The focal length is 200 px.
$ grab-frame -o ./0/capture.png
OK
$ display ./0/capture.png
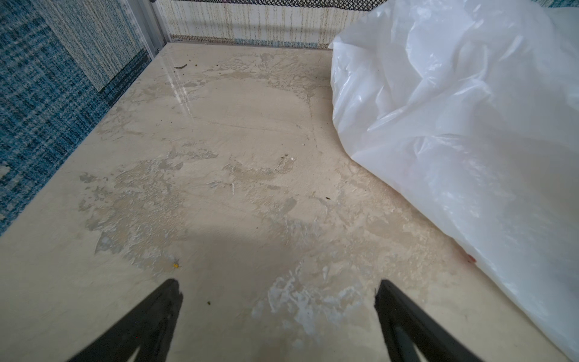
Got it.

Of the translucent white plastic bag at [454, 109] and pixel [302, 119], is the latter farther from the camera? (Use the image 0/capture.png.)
yes
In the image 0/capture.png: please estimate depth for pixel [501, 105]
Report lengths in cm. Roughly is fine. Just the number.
13
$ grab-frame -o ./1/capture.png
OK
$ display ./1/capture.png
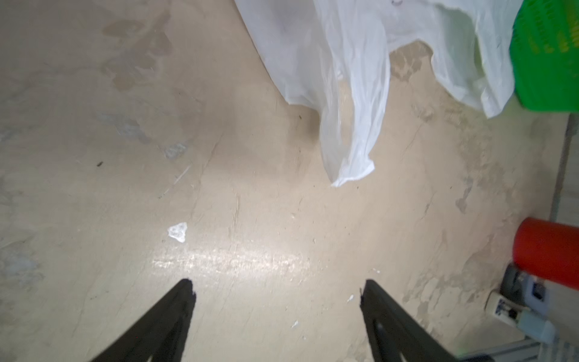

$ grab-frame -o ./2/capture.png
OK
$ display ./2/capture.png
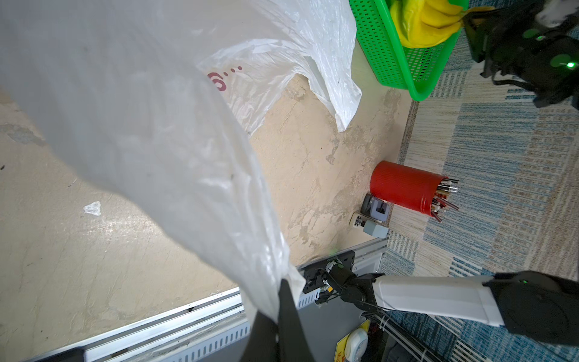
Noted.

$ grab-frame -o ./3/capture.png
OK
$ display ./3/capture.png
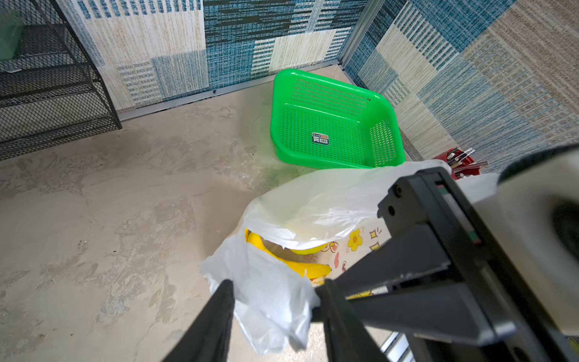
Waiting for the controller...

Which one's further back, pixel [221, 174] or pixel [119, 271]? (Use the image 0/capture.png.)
pixel [221, 174]
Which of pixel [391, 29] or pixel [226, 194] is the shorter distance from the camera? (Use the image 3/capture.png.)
pixel [226, 194]
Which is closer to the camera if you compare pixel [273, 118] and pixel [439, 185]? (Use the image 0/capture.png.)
pixel [439, 185]
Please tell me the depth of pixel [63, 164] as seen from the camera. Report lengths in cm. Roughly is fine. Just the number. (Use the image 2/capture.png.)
23
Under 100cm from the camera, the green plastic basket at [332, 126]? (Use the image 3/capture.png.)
yes
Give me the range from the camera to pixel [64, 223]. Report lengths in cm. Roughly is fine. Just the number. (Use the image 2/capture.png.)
24
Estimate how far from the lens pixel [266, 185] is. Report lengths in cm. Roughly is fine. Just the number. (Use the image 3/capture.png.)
52
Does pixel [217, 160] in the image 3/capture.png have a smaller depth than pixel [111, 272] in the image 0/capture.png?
no
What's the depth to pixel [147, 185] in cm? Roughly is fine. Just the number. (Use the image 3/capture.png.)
45
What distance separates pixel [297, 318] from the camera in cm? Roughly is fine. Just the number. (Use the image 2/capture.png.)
7
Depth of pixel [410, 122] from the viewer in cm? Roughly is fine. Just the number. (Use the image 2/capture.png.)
69
